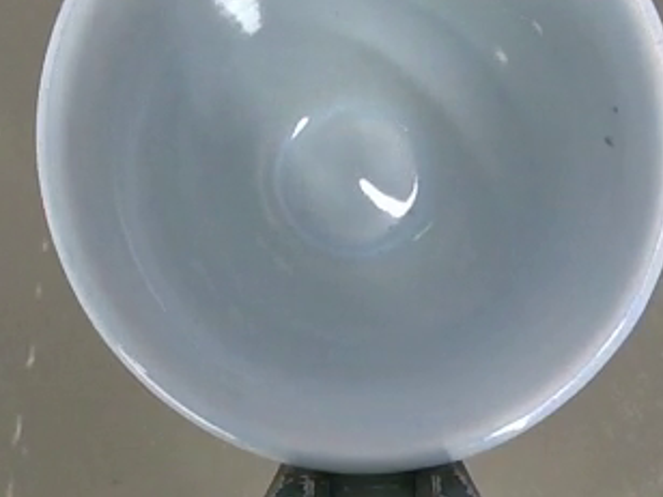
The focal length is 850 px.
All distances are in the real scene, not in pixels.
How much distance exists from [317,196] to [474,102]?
0.030 m

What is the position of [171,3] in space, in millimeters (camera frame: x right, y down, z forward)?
(-22, -33, 121)

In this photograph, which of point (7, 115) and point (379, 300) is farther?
point (7, 115)

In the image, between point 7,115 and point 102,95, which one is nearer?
point 102,95

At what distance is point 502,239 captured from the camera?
0.134m

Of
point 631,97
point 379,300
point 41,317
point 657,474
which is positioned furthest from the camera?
point 41,317

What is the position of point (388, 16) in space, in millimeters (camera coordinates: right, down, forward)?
(9, -35, 132)

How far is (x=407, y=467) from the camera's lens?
0.382ft

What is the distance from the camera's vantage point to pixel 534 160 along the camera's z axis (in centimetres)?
13.0

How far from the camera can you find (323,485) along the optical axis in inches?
4.44

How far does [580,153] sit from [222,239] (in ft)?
0.183

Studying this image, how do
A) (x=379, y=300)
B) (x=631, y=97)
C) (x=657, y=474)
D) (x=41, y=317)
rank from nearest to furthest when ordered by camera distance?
(x=631, y=97)
(x=379, y=300)
(x=657, y=474)
(x=41, y=317)

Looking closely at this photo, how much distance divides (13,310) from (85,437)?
0.164 ft

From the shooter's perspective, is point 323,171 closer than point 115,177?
No

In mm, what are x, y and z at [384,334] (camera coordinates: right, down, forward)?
(9, 14, 135)

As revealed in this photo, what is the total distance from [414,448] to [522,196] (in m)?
0.044

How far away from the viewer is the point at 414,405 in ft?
0.399

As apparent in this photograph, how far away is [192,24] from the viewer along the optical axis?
125 millimetres

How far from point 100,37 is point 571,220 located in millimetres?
70

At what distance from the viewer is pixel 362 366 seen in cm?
12.9

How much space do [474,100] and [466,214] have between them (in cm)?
1.8

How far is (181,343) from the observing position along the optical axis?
0.392ft

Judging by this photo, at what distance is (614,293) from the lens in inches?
4.45
